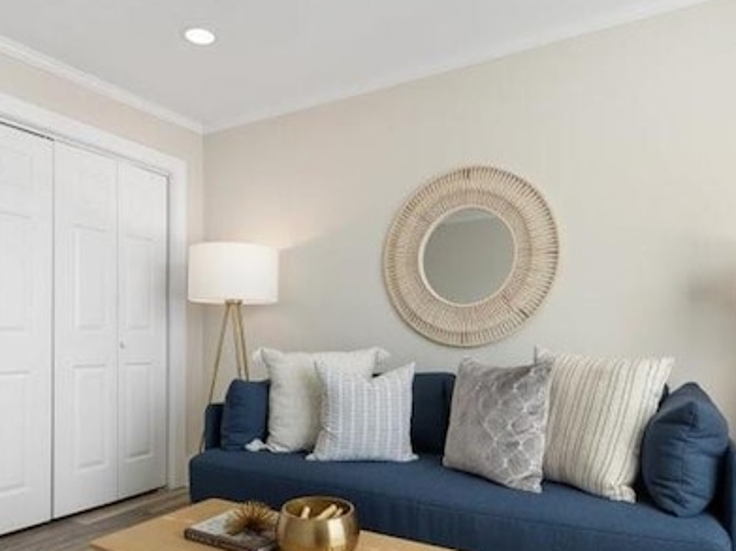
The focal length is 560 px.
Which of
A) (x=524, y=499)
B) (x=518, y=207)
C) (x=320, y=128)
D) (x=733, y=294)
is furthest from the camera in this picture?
(x=320, y=128)

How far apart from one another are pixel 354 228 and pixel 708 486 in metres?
2.08

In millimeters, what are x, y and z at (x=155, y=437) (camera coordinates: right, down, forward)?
(-1343, 1023, 3398)

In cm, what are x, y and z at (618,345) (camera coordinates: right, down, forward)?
(110, 32, 253)

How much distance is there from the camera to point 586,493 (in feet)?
6.35

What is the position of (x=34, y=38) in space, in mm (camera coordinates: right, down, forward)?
(-1577, -1104, 2724)

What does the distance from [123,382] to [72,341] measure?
0.41 m

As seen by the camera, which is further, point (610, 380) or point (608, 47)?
point (608, 47)

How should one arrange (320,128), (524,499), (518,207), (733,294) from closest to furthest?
(524,499) < (733,294) < (518,207) < (320,128)

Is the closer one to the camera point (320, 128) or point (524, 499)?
point (524, 499)

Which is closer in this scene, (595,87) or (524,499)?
(524,499)

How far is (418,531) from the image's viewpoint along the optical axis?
1912 mm

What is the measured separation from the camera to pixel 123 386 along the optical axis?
3.22 meters

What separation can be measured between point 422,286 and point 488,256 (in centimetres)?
36

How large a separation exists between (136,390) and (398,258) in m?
1.76

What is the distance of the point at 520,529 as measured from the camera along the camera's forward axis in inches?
69.4

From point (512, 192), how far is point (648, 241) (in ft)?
2.10

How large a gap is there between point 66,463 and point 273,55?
240 cm

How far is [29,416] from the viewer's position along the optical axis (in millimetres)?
2732

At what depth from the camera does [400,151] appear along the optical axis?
314 centimetres

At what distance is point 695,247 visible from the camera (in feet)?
8.00

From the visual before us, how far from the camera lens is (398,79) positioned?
317cm

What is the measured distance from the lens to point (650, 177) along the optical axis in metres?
2.55
